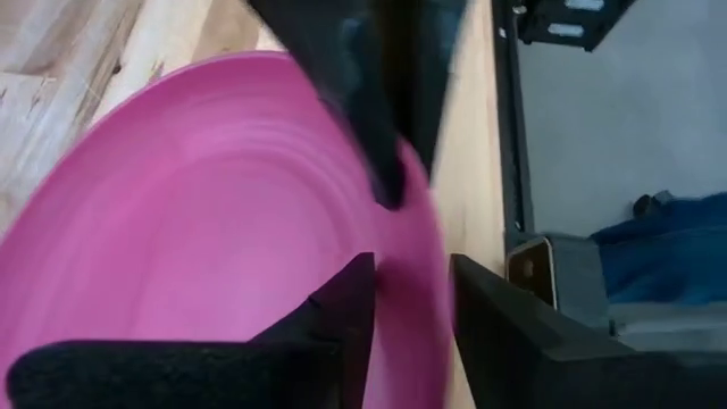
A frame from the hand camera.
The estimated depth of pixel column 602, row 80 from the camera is 114.1 centimeters.
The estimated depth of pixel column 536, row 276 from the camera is 18.0 centimeters.
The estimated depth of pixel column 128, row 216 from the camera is 16.1 centimeters.
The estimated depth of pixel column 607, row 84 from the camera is 113.4 centimeters.
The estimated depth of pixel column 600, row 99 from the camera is 111.1 centimeters.
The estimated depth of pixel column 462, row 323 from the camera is 8.8 centimeters.
